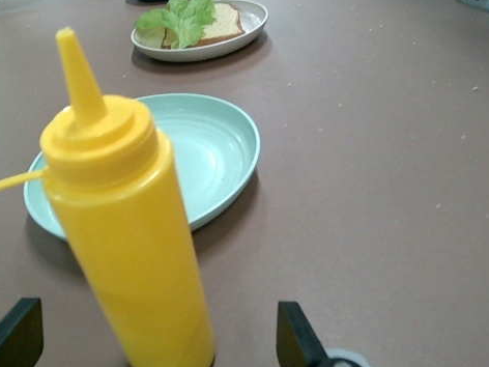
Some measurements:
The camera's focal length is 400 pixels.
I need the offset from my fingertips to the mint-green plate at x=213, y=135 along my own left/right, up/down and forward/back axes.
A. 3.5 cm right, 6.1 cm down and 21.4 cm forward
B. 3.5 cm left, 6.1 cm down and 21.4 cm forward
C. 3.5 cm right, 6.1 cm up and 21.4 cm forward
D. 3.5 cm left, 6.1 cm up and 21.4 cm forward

C.

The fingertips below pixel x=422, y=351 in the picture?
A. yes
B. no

B.

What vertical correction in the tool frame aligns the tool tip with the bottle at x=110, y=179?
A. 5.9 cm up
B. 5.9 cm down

A.

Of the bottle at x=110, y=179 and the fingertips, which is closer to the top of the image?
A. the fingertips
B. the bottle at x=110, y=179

B.

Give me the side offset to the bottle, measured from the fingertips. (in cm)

1.4 cm left

